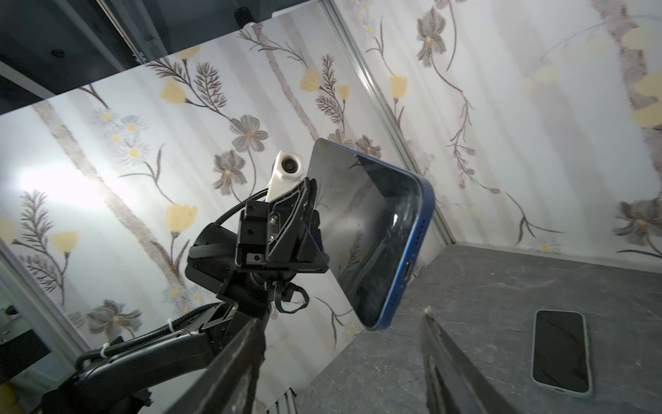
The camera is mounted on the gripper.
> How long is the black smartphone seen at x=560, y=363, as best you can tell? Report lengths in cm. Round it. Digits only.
15
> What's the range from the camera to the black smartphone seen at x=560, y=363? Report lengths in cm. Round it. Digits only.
39
